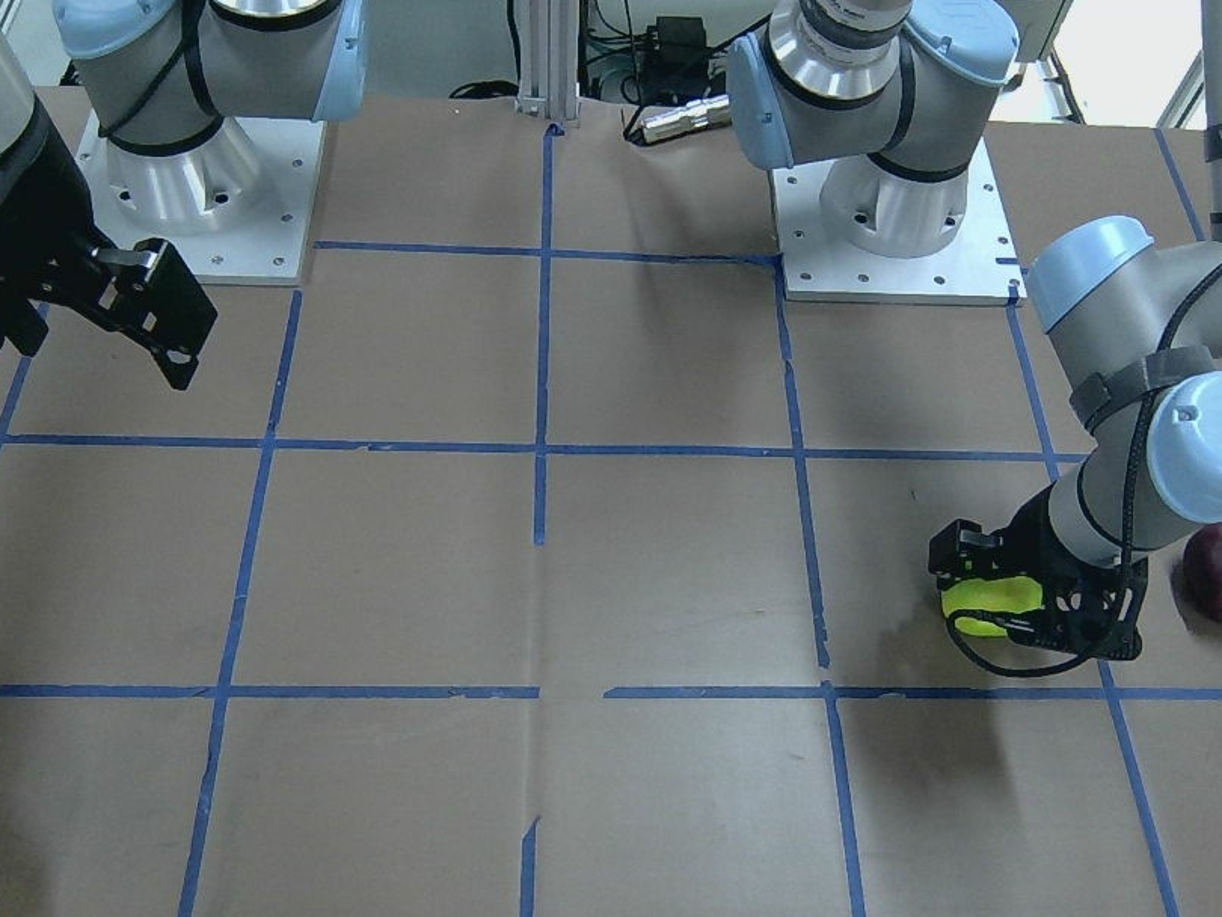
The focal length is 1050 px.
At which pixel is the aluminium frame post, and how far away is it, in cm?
(548, 12), 109.0 cm
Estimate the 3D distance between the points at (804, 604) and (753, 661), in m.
0.072
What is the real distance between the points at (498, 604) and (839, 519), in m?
0.314
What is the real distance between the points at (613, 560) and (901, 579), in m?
0.252
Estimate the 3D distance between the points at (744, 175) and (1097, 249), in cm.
59.1
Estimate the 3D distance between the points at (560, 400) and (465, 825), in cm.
40.6
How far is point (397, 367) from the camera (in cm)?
100.7
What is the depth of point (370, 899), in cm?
76.6
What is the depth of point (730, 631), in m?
0.884
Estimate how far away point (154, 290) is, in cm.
50.5
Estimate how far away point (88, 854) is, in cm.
77.0
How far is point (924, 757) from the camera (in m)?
0.839
